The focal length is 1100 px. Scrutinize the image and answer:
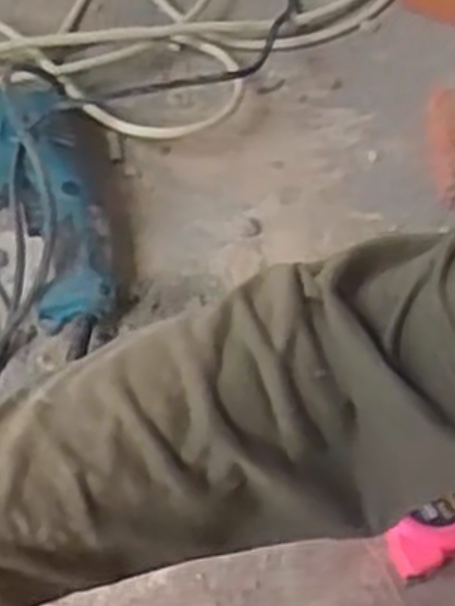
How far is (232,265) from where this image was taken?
887 mm

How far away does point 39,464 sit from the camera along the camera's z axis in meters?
0.378

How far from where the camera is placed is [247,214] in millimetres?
912

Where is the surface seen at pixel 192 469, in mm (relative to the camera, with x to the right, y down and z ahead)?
(-13, 60, 397)

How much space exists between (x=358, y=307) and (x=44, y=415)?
12.6 centimetres

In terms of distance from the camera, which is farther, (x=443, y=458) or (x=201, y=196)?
(x=201, y=196)

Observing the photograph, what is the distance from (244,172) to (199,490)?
1.886 feet

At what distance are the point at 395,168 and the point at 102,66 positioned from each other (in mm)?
268

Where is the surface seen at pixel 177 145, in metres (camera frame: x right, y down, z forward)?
(-0.043, -0.136, 0.950)

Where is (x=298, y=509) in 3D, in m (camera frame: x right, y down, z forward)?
(0.027, 0.079, 0.424)

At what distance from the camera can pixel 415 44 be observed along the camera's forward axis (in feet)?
3.337

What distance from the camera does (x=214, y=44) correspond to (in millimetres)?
972

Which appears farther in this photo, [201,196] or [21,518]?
[201,196]

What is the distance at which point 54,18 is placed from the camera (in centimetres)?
101.2

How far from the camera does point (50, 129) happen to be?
86.1cm

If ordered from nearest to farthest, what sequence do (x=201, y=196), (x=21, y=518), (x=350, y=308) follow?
(x=21, y=518) < (x=350, y=308) < (x=201, y=196)

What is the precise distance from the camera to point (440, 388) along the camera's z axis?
0.386m

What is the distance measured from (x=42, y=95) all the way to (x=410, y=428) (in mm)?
616

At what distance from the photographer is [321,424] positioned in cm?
41.6

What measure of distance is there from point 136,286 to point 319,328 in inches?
18.31

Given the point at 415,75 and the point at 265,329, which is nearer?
the point at 265,329

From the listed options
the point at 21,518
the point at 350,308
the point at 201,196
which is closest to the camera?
the point at 21,518

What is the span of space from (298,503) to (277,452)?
2.5 centimetres
